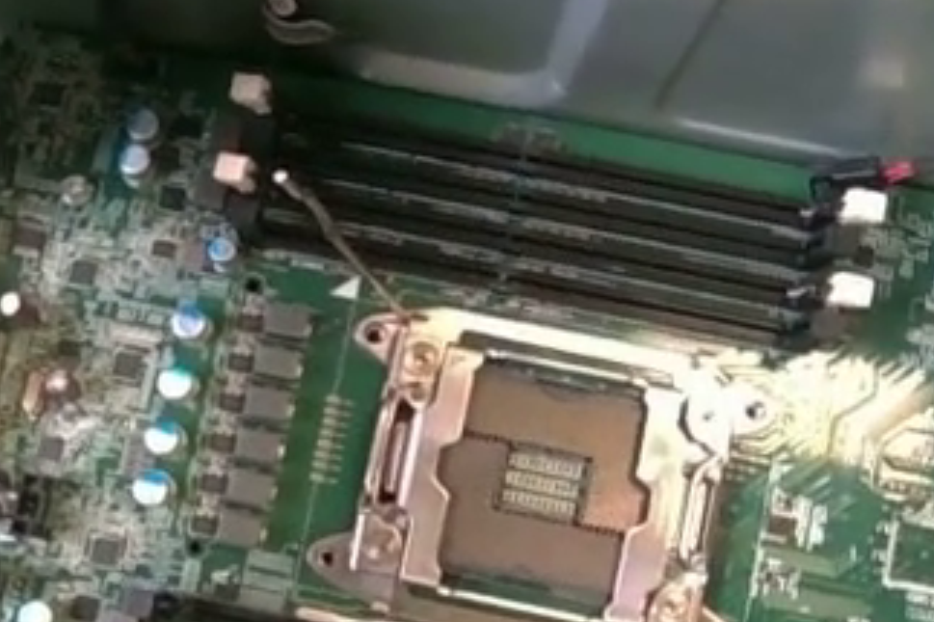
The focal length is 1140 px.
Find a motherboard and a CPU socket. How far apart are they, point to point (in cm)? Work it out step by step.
Motherboard: at (608, 504), depth ~ 27.3 cm
CPU socket: at (545, 461), depth ~ 27.5 cm
Gap across the image ~ 1.8 cm
Depth gap = 27.5 - 27.3 = 0.2 cm
Total distance = sqrt(gap across the image**2 + depth gap**2) = sqrt(1.8**2 + 0.2**2) = 1.8 cm
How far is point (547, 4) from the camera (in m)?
0.238
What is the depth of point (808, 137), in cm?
26.9
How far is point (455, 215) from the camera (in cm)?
28.3
